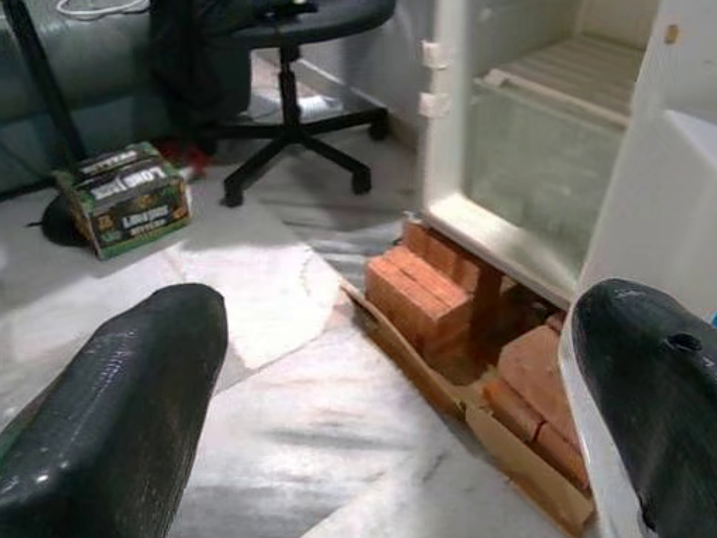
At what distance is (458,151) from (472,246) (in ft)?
0.551

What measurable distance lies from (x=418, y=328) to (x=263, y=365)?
0.987ft

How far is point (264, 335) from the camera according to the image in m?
1.136

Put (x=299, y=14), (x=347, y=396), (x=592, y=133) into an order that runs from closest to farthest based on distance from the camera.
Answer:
(x=592, y=133) → (x=347, y=396) → (x=299, y=14)

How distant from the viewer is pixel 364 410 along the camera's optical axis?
3.239ft

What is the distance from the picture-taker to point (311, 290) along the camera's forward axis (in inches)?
48.57

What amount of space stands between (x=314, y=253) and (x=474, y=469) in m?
0.629

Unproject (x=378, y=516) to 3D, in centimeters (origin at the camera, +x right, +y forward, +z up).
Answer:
(3.0, 84.6, -37.0)

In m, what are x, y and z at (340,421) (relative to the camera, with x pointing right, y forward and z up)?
(-0.031, 0.972, -0.261)

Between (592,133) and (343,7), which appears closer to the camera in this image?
(592,133)

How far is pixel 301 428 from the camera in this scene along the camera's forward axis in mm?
966

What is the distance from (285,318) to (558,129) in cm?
62.9

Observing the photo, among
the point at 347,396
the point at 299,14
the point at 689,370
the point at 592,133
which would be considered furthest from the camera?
the point at 299,14

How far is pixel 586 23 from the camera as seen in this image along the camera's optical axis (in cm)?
99.0

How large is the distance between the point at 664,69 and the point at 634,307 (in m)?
0.484

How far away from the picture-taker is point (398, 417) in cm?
97.4

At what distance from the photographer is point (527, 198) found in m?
0.945

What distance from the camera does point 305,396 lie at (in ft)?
3.337

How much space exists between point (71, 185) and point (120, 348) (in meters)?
1.388

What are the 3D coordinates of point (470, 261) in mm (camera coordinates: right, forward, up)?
(194, 994, 12)

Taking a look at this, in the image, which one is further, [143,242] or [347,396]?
[143,242]

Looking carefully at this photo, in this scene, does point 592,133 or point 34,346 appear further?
point 34,346

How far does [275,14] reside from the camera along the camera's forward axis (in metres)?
1.209
